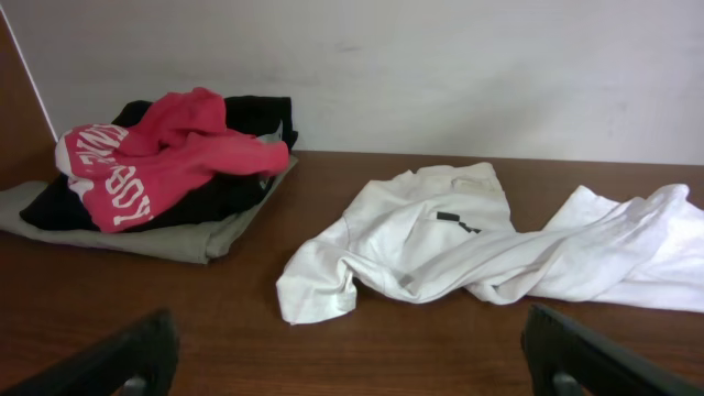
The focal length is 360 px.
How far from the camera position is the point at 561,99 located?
575mm

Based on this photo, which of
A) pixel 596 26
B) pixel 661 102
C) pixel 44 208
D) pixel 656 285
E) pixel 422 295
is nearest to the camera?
pixel 422 295

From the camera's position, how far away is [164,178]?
1.275 feet

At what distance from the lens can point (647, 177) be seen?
1.859ft

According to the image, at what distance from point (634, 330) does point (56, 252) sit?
1.876 ft

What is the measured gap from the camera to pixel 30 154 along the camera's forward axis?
24.10 inches

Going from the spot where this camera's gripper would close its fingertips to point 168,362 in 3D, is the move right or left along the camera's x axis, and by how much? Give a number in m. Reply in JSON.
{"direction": "left", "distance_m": 0.046}

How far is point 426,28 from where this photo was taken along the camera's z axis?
534mm

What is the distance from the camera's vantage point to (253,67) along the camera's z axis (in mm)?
578

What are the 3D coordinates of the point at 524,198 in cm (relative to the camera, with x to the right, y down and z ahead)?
(24.2, -0.1, 50.5)

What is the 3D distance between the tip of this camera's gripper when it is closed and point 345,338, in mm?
215

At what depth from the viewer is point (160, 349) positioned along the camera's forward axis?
86mm

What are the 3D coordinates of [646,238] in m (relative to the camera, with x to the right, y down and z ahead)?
(0.317, 0.042, 0.383)

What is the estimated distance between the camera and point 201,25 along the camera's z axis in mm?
551

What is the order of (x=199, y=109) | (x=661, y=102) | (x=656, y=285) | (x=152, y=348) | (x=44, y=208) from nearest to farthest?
(x=152, y=348)
(x=656, y=285)
(x=44, y=208)
(x=199, y=109)
(x=661, y=102)

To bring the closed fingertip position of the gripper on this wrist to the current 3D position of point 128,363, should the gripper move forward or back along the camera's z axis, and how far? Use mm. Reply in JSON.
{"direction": "back", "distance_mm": 20}

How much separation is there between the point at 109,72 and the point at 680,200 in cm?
86.1

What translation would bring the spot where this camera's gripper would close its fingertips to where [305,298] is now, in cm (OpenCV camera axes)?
(-3.9, 5.0, 20.4)

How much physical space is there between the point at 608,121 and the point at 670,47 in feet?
0.405

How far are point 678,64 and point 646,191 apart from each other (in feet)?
0.665

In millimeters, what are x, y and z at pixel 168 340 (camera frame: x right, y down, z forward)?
(-47, 36, 91)

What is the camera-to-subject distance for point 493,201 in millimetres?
445

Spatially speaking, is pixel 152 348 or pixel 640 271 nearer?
pixel 152 348

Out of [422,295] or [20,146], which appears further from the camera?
[20,146]

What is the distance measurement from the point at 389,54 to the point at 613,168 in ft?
1.375

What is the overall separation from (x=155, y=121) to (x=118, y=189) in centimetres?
14.3
